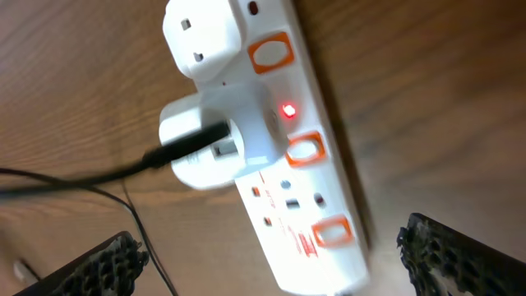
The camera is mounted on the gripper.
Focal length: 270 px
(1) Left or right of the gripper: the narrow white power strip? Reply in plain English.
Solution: With respect to the fingers, the narrow white power strip is located on the left.
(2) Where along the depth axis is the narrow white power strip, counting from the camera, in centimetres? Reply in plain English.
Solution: From the lens, the narrow white power strip is about 13.8 cm away.
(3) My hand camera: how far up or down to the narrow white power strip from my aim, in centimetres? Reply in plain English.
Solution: The gripper's vertical error to the narrow white power strip, expressed in its own frame, is 6.2 cm up.
